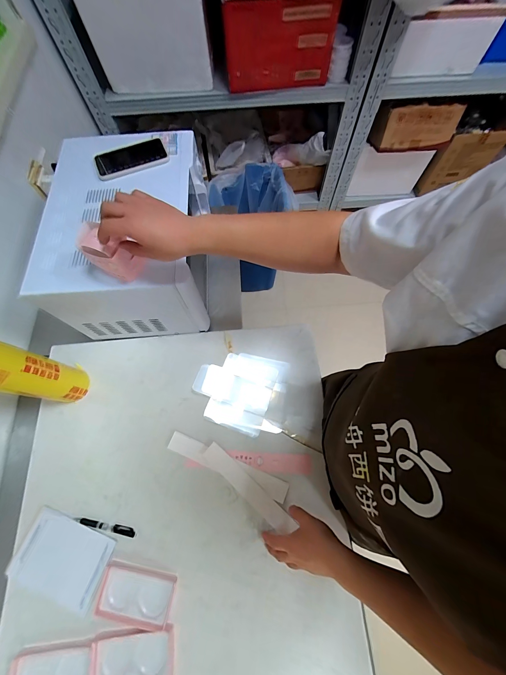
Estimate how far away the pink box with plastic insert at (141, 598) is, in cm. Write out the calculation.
Edges: (100, 586), (171, 604)
Physical size ≈ 14.5 cm
Size in pixels = √((171 - 100)² + (604 - 586)²) = 73 px
Focal length ≈ 260 px
Distance from the camera = focal length · physical size / size in pixels = 260 · 14.5 / 73 = 51.6 cm
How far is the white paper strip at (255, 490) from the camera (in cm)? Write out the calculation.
Edges: (209, 446), (292, 532)
Physical size ≈ 26.7 cm
Size in pixels = √((292 - 209)² + (532 - 446)²) = 120 px
Distance from the camera = focal length · physical size / size in pixels = 260 · 26.7 / 120 = 57.9 cm
